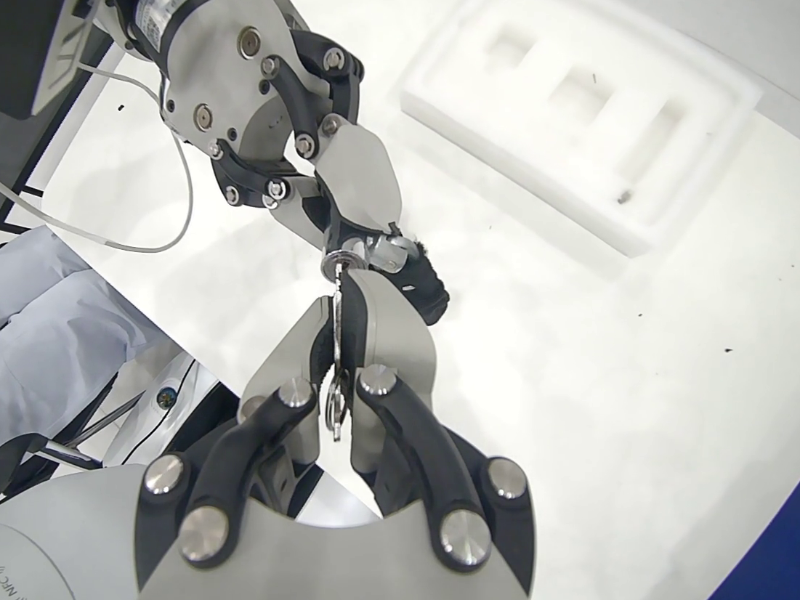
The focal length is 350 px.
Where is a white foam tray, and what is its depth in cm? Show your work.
Location: (590, 102)
Edge pixels: (522, 185), (635, 10)
Size in pixels = sqrt((635 - 522)^2 + (185 - 10)^2) = 208 px
Physical size ≈ 20.6 cm
Distance = focal length * physical size / size in pixels = 350 * 20.6 / 208 = 34.7 cm
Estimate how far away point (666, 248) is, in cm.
33.6
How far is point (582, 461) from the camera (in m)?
0.338
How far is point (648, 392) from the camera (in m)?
0.330
